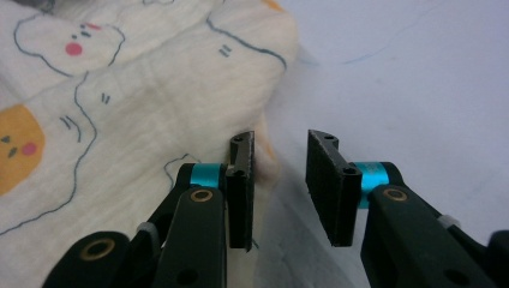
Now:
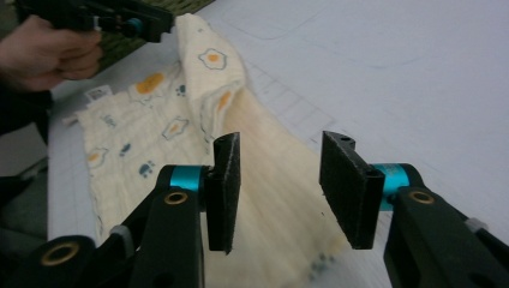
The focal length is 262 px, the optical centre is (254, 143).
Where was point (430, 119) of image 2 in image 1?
hidden
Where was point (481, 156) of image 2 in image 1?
hidden
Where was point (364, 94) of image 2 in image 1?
[276, 111]
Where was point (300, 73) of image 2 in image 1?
[192, 53]
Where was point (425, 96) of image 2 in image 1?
[364, 134]
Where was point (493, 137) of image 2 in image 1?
hidden
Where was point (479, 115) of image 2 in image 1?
[433, 186]
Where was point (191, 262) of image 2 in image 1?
on the gripper
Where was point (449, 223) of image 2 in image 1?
on the gripper
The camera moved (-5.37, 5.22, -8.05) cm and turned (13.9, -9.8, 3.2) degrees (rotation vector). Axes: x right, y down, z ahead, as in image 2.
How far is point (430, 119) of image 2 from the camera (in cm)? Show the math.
In image 1: hidden, so can't triangulate
Depth by eye ≈ 17.1 cm
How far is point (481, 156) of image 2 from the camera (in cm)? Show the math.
In image 1: hidden, so can't triangulate
Depth by eye ≈ 14.7 cm
